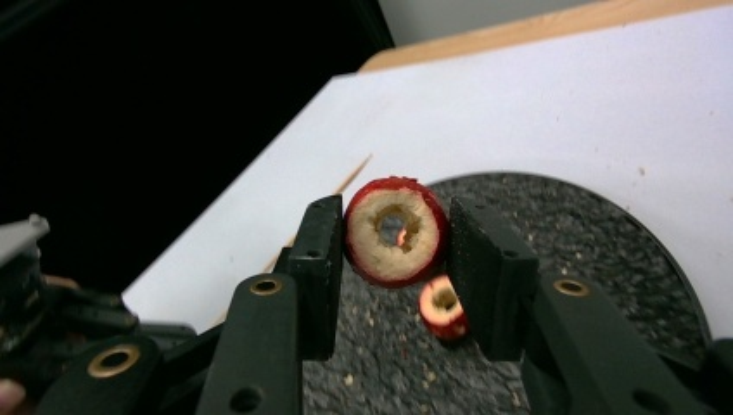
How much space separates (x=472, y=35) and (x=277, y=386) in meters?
0.524

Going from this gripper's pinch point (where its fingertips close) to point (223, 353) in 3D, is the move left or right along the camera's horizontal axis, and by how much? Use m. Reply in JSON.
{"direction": "left", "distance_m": 0.030}

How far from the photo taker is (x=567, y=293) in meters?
0.067

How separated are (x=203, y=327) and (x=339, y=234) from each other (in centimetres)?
28.9

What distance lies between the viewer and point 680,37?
0.261 metres

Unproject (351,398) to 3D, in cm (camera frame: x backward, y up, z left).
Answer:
(-19.6, -10.0, 0.7)

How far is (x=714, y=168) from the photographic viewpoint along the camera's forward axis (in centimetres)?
18.7

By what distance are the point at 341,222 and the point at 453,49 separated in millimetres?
443

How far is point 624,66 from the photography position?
271 mm

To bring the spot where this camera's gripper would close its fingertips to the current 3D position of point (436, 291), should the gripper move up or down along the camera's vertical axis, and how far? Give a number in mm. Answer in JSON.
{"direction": "down", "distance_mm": 34}

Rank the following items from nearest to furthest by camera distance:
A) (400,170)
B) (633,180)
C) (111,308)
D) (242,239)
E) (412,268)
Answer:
(412,268) → (633,180) → (111,308) → (400,170) → (242,239)

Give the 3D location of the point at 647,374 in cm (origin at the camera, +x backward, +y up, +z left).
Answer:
(-4.9, -2.2, -3.7)

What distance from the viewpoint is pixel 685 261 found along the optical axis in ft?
0.544

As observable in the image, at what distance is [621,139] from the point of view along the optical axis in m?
0.229

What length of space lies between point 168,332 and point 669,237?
301mm

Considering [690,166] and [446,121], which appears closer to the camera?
[690,166]

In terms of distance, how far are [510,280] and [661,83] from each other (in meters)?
0.255

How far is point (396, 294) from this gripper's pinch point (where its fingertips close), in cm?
12.5

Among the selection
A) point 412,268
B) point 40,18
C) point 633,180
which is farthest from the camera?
point 40,18

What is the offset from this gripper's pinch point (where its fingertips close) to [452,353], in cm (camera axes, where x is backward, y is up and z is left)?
(-7.3, -6.4, -3.4)

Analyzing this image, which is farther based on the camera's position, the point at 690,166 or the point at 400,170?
the point at 400,170

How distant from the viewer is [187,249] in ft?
1.552

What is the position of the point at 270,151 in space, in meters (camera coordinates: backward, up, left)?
(-0.557, 0.085, 0.140)

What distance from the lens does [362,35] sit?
5.212ft

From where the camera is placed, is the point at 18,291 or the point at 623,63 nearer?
the point at 18,291

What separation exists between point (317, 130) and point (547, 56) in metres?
0.289

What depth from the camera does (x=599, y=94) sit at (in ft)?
0.874
